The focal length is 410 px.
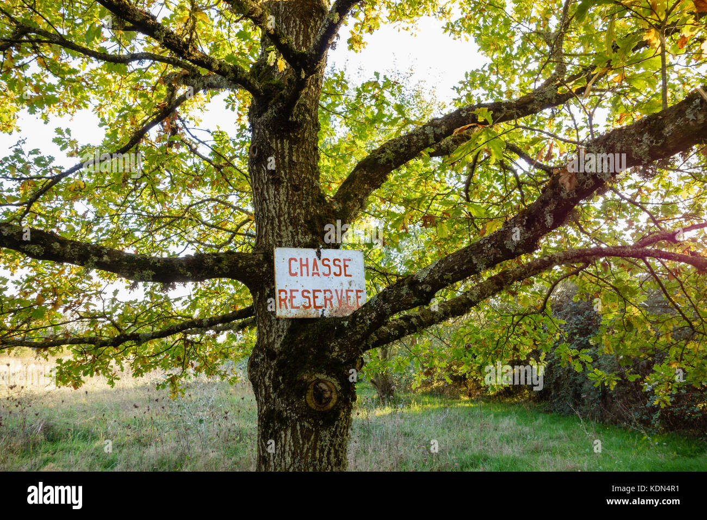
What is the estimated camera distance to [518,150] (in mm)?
3588

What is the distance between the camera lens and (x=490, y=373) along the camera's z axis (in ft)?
14.0

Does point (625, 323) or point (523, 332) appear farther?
point (523, 332)

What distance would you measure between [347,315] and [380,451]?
543cm

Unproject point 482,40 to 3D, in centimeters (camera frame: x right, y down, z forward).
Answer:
(167, -284, 529)

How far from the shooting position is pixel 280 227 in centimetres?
274

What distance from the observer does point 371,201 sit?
4930mm

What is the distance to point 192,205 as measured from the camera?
4855 millimetres

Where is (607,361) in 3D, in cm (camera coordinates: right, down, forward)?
(558, 223, 897)

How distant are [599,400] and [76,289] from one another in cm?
1063

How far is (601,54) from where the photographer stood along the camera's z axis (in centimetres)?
171

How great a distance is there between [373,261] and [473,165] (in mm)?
2480

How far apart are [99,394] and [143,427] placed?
13.6 feet

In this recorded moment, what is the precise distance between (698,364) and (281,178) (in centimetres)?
385

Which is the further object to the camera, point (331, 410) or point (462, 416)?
point (462, 416)

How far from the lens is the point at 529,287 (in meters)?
4.58

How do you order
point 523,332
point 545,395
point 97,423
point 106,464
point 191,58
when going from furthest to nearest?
point 545,395 > point 97,423 > point 106,464 > point 523,332 > point 191,58

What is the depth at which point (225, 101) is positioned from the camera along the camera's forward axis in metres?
5.60

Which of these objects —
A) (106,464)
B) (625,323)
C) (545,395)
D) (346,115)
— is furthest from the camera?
(545,395)

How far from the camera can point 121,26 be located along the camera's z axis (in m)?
2.39

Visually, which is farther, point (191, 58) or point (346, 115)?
point (346, 115)

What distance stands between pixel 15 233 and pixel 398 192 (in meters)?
3.86

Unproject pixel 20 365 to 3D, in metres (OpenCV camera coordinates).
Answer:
(-9.61, 3.04, 11.80)
